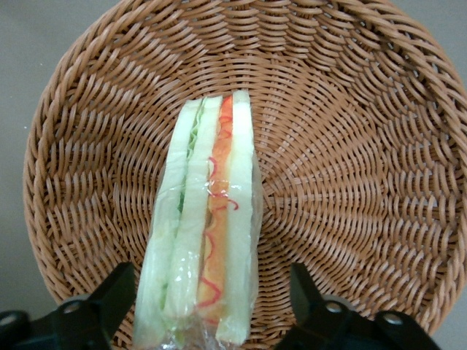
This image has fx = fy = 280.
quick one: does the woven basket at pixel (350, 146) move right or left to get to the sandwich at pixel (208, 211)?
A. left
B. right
A
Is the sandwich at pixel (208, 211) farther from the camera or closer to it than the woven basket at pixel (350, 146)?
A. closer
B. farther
A
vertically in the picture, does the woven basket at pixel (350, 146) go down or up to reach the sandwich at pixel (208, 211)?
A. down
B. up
A
